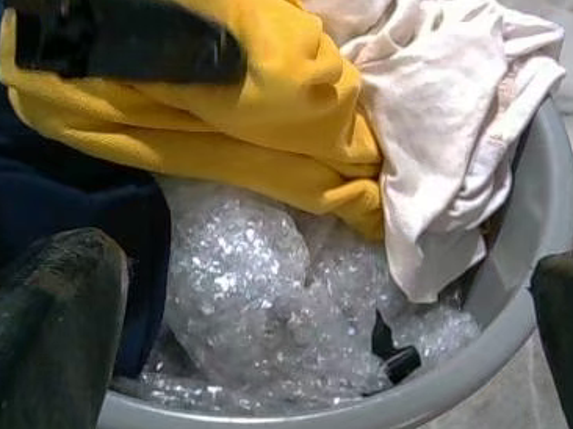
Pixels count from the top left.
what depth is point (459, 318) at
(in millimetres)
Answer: approx. 309 mm
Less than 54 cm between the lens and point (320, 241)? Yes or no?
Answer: yes
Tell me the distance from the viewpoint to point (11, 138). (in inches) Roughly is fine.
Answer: approx. 10 in
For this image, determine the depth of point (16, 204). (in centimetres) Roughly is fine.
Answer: approx. 24 cm
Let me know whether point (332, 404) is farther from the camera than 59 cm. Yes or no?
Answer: no
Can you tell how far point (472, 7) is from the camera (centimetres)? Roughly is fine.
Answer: approx. 35 cm
